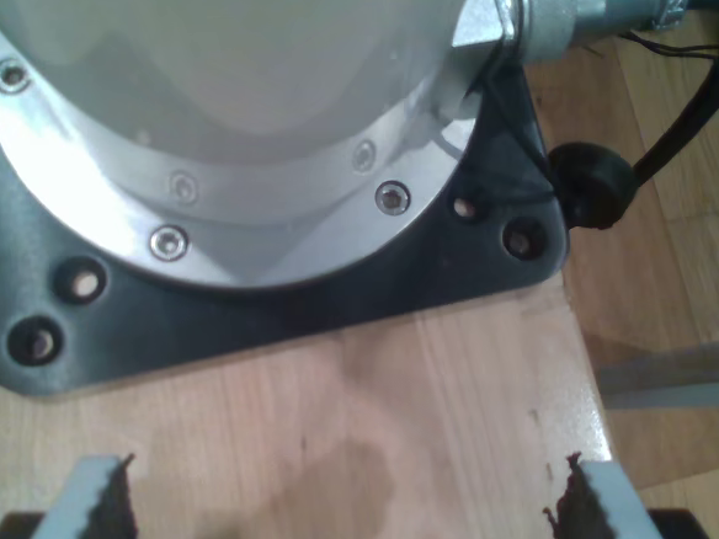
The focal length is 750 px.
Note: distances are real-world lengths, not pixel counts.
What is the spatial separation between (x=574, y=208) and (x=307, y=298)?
0.243 ft

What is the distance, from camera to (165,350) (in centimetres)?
17.8

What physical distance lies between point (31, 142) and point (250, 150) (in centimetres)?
6.9

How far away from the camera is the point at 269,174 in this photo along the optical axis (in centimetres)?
14.7

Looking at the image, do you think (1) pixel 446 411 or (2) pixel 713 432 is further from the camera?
(2) pixel 713 432

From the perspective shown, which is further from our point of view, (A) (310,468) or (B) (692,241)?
(B) (692,241)

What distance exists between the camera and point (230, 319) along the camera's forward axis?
7.15 inches

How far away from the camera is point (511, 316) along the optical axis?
195mm

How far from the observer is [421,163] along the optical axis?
185 millimetres

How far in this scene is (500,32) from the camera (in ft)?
0.509

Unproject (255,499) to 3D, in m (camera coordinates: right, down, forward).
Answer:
(-0.025, 0.055, 0.180)

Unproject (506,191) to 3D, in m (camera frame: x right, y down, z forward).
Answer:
(0.038, -0.020, 0.196)

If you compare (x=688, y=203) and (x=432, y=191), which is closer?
(x=432, y=191)

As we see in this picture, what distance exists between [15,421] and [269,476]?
0.060m

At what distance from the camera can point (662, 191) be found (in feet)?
3.627

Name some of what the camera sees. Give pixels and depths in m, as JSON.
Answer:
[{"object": "metal base plate", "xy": [254, 288], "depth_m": 0.176}]

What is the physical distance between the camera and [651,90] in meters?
1.151

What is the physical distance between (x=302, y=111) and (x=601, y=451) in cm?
12.2
